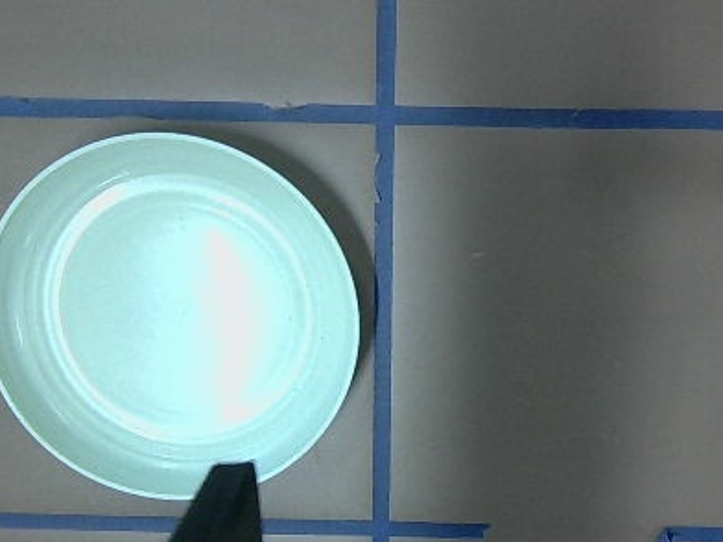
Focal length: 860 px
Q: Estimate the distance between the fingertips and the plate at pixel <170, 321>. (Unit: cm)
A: 35 cm
